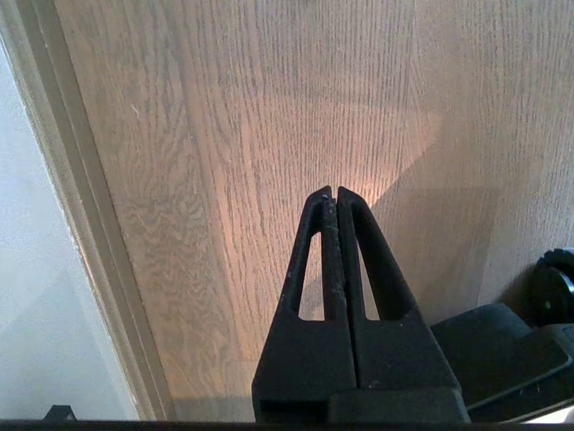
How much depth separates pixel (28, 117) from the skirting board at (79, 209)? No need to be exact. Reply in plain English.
Something like 3 inches.
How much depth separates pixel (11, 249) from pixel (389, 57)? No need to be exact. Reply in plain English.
Something like 2 inches.
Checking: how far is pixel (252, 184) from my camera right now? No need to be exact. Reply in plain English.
I'd estimate 19 inches.
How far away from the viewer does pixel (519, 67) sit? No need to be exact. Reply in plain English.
Depth: 16 inches.
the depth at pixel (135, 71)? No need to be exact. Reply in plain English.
Maybe 17 inches.
